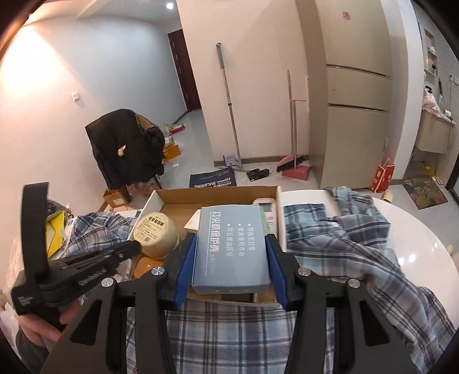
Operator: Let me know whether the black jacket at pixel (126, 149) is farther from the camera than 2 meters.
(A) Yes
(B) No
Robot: (B)
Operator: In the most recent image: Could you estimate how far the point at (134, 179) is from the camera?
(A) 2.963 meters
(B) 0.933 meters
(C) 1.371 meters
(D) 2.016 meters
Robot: (C)
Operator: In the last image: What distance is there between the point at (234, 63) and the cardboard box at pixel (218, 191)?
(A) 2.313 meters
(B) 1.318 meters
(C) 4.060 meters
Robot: (B)
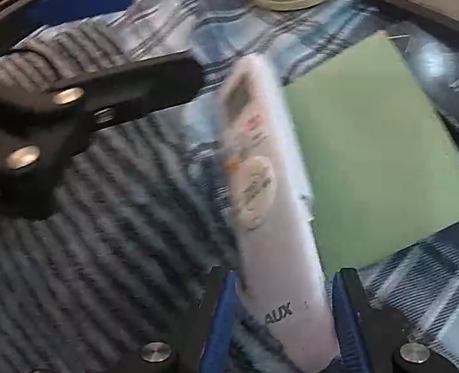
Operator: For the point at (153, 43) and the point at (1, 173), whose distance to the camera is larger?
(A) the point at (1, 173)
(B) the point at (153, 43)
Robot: (B)
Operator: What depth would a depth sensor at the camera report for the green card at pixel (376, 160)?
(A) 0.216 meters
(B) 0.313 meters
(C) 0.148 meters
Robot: (C)
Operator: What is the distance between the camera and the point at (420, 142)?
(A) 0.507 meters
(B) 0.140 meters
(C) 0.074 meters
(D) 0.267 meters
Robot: (B)
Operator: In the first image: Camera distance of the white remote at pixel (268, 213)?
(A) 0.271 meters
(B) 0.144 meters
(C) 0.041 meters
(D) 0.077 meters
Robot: (A)
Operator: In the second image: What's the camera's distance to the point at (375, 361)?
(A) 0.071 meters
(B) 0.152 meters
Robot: (A)
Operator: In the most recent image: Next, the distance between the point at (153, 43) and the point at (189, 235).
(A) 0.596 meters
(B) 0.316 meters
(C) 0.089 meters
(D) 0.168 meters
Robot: (D)
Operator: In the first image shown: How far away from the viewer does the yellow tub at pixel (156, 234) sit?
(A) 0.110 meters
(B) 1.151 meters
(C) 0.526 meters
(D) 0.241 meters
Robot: (D)
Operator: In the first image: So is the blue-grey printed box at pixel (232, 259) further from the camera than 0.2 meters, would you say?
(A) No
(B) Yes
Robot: (A)
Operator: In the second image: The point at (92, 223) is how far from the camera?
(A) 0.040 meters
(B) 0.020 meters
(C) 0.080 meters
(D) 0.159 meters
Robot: (D)
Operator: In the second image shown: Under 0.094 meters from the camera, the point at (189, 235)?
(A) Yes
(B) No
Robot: (B)
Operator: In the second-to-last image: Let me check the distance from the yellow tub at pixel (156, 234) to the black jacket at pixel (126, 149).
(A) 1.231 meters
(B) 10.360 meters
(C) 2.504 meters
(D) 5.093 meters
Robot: (A)
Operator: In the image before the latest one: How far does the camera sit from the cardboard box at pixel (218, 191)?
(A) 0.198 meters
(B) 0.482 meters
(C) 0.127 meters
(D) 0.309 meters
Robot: (D)
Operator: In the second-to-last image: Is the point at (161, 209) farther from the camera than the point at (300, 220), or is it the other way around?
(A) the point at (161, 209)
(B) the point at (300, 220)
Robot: (A)
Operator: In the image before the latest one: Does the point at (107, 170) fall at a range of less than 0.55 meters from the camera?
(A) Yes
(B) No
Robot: (B)
